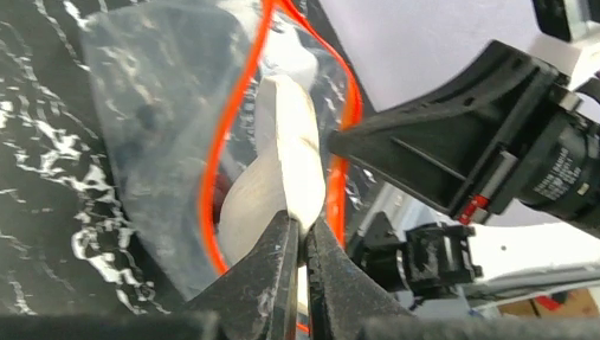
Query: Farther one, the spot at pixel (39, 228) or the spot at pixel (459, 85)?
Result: Looks like the spot at pixel (39, 228).
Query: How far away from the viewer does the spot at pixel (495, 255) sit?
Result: Around 571 millimetres.
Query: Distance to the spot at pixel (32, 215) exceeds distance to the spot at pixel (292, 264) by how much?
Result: by 248 millimetres
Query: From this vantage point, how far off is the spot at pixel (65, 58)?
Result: The depth is 410 millimetres.
